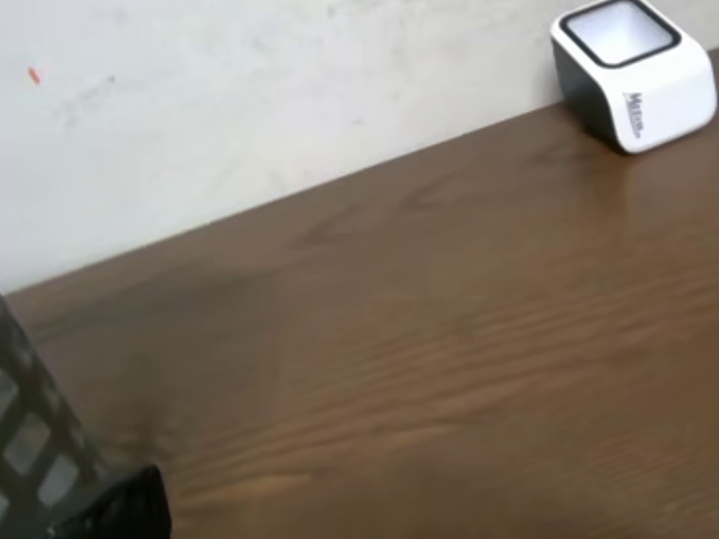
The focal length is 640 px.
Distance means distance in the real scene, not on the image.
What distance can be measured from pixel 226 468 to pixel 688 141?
39.6 centimetres

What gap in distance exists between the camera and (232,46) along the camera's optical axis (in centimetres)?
55.5

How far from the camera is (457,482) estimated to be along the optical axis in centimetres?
29.0

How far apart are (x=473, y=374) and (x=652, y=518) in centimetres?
12.5

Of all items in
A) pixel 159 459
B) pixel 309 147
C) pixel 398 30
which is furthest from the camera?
pixel 309 147

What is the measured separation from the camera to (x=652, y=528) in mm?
236

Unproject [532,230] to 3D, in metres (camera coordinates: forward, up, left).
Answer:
(0.436, 0.028, -0.121)

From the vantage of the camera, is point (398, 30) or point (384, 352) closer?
point (384, 352)

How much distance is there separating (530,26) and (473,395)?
37.8 cm

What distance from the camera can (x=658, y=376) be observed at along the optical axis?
0.29 meters

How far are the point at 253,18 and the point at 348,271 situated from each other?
232 millimetres

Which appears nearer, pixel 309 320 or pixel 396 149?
pixel 309 320

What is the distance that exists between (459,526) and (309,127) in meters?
0.41

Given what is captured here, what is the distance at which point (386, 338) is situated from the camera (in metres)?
0.40

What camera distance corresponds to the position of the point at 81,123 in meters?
0.58

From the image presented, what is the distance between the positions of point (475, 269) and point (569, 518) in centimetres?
19.8

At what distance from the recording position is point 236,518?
0.32 metres

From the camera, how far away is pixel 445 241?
46.3 centimetres

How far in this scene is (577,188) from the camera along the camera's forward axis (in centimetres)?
45.9

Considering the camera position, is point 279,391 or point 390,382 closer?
point 390,382

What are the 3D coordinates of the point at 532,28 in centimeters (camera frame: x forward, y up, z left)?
(56.1, 21.8, -15.6)

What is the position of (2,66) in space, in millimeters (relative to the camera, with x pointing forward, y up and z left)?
(552, 159, 274)

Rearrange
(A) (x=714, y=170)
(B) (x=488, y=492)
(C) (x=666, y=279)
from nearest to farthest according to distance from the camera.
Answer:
(B) (x=488, y=492) < (C) (x=666, y=279) < (A) (x=714, y=170)
